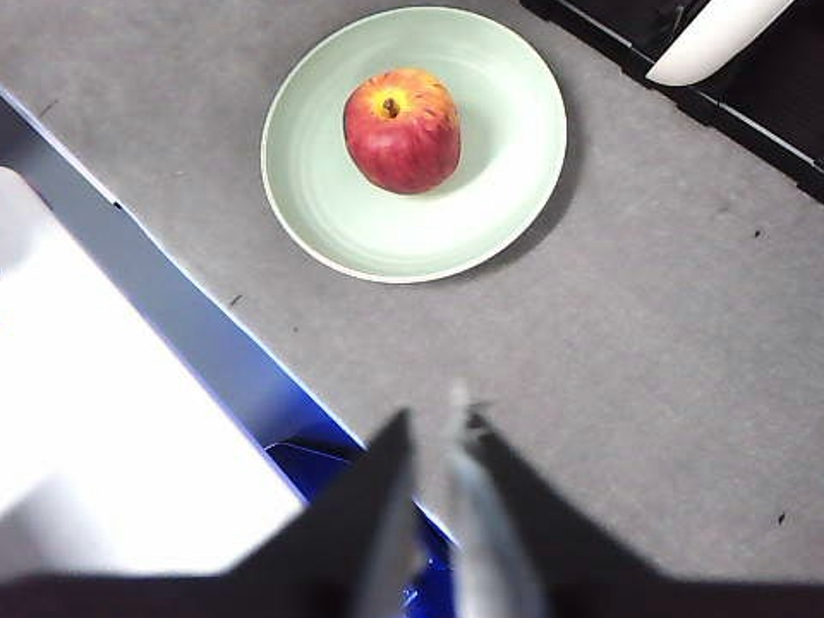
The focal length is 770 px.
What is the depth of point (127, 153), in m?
0.552
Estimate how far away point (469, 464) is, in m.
0.106
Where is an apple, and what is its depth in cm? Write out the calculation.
Location: (400, 119)
Edges: (401, 69), (401, 193)
Apparent size = 193 − 69 = 124 px
Physical size ≈ 7.4 cm
Depth = focal length × physical size / apparent size = 770 × 7.4 / 124 = 46.0 cm
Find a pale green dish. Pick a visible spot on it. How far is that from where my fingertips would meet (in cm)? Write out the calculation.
Where the fingertips would meet: at (438, 428), depth ≈ 13.4 cm
Pale green dish: at (375, 234), depth ≈ 49.9 cm
Ahead = object depth − fingertip depth = 49.9 − 13.4 = 36.5 cm
Right of the fingertips ≈ -4.2 cm
Down from the fingertips ≈ -5.5 cm
Distance = √(ahead² + right² + down²) = √(36.5² + (-4.2)² + (-5.5)²) = 37.2 cm
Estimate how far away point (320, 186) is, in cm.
51.4
